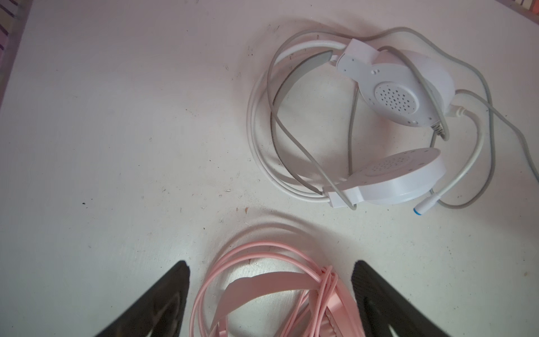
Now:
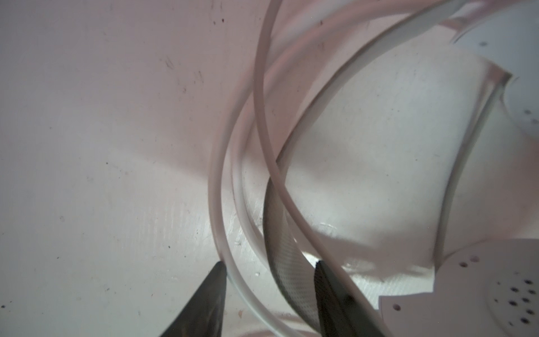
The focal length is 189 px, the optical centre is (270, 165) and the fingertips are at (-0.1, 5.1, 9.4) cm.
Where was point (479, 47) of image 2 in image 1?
[344, 71]
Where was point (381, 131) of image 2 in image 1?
[317, 105]
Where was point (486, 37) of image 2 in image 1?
[344, 68]
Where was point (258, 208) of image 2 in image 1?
[262, 138]
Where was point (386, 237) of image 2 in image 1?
[325, 159]
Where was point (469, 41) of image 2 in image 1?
[340, 69]
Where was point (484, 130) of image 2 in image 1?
[358, 108]
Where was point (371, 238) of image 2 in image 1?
[319, 160]
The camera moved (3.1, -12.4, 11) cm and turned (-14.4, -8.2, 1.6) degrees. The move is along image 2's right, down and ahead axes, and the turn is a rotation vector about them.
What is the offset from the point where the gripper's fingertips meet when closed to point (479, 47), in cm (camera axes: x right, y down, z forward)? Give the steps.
In image 1: (344, 71)
Lens distortion: small
With the camera's turn undone = (344, 71) rotated by (14.4, 8.2, -1.6) degrees = (392, -13)
Shift in x = 392 - 479 = -87 px
Pixels from centre = 392 - 270 = 122 px
Depth = (focal length × move right - pixels from centre × move ahead) / shift = (189 × 3.1 - 122 × 11) / (-87) = (585.9 - 1342) / (-87) = -756.1 / (-87) = 8.7 cm
Right of the camera ≈ 9.7 cm
Down from the camera ≈ -5.1 cm
From the fingertips = (right, down, depth) - fingertips = (9.7, -5.1, 8.7) - (-0.1, 5.1, 9.4) = (9.8, -10.2, -0.7) cm
Between the fingers? no
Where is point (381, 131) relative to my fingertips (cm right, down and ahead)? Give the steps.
In image 1: (317, 105)
Lens distortion: small, but non-square pixels can throw off triangulation
Depth by eye ≈ 11.6 cm
Right of the camera ≈ 6.8 cm
Down from the camera ≈ -1.9 cm
From the fingertips = (right, down, depth) - fingertips = (6.8, -1.9, 11.6) - (-0.1, 5.1, 9.4) = (6.9, -7.0, 2.2) cm
Between the fingers? no
